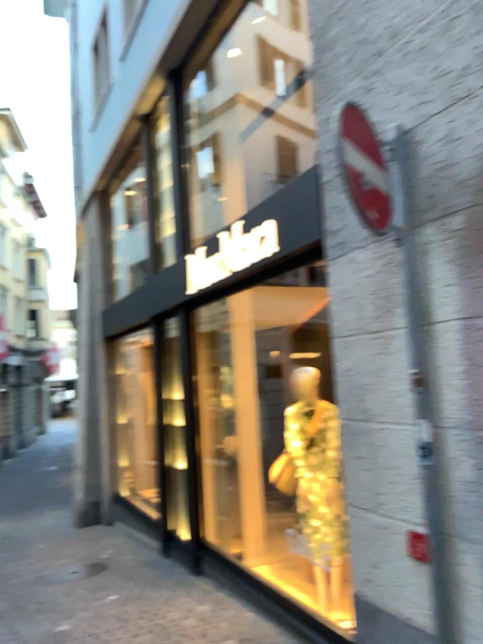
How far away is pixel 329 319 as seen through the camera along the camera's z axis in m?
2.95

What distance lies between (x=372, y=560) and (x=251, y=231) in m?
2.18

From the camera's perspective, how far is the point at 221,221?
4777 mm

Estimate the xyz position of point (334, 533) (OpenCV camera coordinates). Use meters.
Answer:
(0.51, 1.17, 2.91)

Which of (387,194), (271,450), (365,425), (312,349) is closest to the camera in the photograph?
(387,194)

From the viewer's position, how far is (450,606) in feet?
7.29

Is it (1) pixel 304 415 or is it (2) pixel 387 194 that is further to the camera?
(1) pixel 304 415

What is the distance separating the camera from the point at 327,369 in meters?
4.26

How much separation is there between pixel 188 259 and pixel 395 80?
8.97 ft

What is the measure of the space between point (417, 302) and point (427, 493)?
81cm

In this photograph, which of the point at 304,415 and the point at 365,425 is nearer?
the point at 365,425

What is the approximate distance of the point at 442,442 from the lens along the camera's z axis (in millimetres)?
2230

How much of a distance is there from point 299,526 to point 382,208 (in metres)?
2.86

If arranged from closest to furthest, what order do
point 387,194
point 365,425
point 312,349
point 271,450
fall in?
1. point 387,194
2. point 365,425
3. point 312,349
4. point 271,450

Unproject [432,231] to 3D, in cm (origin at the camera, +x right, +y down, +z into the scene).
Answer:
(81, -35, 228)

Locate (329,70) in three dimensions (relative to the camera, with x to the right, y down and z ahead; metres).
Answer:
(0.48, -1.33, 2.93)

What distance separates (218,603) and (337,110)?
11.9ft

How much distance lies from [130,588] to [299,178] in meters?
3.70

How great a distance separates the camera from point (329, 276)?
2.95m

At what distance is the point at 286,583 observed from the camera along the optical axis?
13.6 feet

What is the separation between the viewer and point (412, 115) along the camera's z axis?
7.78ft

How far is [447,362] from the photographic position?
2.21 meters

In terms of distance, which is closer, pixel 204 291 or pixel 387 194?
pixel 387 194
